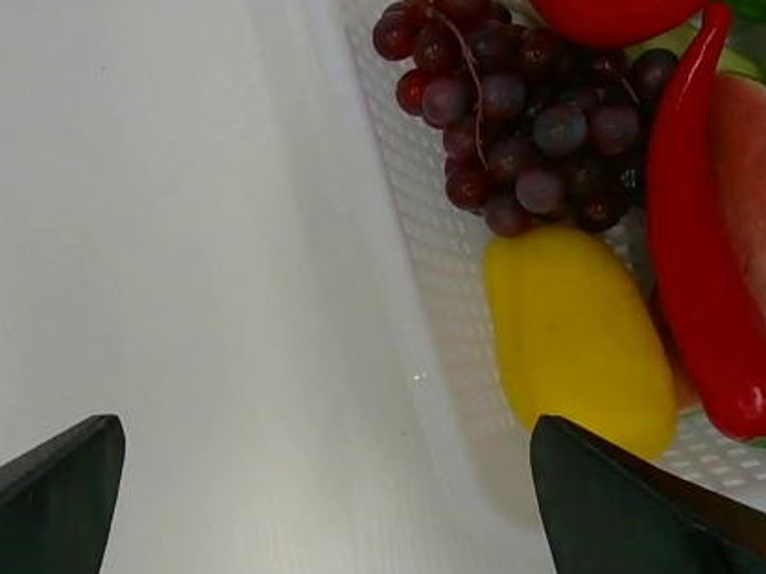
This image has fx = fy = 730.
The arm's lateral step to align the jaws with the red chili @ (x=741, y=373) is 148 mm right.
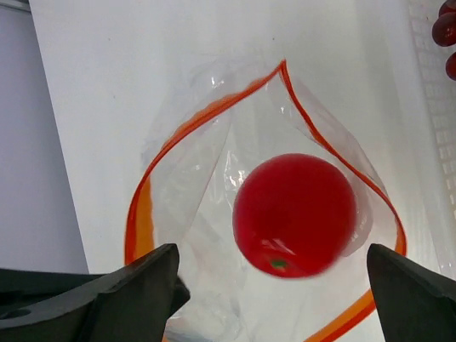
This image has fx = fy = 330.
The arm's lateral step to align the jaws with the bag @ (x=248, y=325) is 37 mm left.
